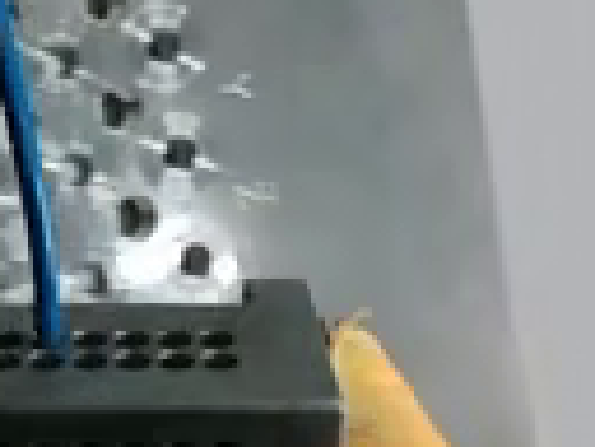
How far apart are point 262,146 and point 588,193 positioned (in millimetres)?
80

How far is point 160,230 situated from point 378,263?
4.4cm

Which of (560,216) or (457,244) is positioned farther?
(560,216)

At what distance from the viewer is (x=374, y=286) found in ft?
0.888

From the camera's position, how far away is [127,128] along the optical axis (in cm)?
25.2

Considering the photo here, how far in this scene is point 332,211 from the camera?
26.7 cm

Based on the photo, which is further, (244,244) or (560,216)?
(560,216)

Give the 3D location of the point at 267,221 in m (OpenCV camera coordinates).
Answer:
(-0.006, 0.000, 0.262)

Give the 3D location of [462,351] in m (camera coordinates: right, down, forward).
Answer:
(0.031, 0.024, 0.278)

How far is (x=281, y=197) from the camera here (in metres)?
0.263

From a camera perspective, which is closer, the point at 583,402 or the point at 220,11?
the point at 220,11

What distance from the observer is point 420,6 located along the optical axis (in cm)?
27.4

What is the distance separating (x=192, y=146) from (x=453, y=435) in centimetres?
7.5

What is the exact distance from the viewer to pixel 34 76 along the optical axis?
0.245 m

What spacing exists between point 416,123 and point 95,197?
65 millimetres

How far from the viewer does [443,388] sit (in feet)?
0.906

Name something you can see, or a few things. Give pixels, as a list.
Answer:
- connector [95,388]

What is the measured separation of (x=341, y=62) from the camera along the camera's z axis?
0.879 ft
